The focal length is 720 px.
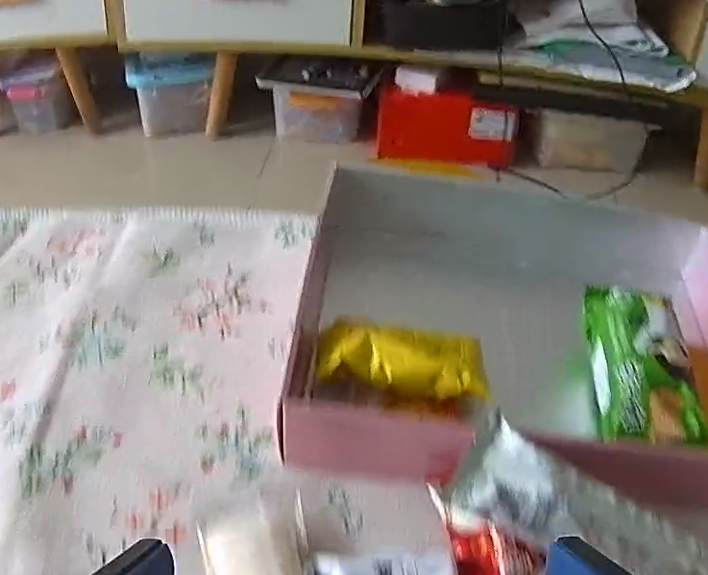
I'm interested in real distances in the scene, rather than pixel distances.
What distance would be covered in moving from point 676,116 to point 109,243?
1.11 metres

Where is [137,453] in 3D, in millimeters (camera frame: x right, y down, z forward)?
(-101, 75, 315)

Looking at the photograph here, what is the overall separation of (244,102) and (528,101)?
1.576 feet

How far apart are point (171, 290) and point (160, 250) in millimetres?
39

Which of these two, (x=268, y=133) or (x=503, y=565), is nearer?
(x=503, y=565)

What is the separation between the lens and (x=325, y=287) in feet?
1.31

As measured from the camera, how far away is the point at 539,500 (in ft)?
0.84

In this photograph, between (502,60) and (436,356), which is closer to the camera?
(436,356)

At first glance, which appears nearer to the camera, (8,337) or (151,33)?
(8,337)

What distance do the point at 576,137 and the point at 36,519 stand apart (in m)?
1.06

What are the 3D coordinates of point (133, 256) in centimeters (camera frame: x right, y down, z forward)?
(-13.3, -2.1, 42.1)

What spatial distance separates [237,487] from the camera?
30.5 cm

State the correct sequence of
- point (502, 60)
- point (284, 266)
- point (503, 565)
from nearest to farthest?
point (503, 565) → point (284, 266) → point (502, 60)

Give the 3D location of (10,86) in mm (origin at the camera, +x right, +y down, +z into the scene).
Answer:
(-609, -377, 1145)

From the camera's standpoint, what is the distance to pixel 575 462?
290 mm

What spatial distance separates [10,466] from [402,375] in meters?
0.19

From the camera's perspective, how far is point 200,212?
45.7 cm

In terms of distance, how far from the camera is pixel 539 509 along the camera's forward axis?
25.5 centimetres

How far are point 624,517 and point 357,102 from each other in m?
0.97

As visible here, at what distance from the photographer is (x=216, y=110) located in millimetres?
1166

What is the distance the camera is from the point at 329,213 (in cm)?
40.9

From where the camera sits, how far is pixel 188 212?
0.46 m

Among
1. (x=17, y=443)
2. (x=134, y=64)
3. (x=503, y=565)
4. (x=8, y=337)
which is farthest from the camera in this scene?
(x=134, y=64)
